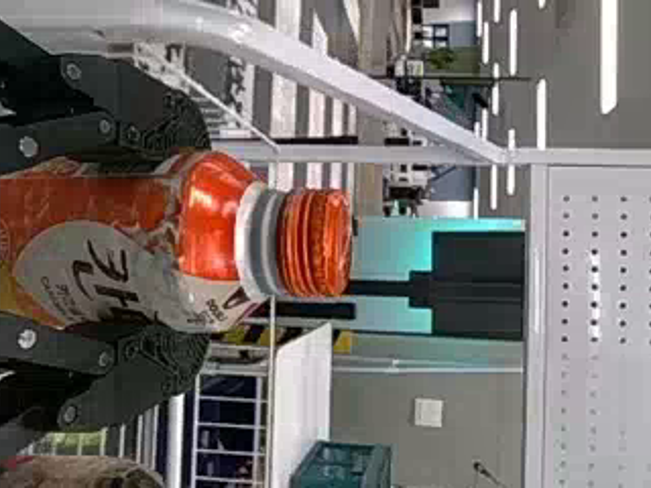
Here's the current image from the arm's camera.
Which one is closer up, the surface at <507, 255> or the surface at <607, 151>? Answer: surface at <607, 151>
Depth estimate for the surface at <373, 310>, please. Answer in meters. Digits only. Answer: 2.11
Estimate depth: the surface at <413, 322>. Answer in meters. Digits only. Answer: 2.05
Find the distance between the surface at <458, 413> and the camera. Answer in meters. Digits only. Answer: 1.94
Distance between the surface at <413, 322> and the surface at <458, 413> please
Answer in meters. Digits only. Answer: 0.45
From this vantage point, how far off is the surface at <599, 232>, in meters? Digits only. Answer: 0.38
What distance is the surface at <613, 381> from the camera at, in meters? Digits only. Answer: 0.37
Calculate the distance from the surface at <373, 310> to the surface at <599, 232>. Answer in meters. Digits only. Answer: 1.76
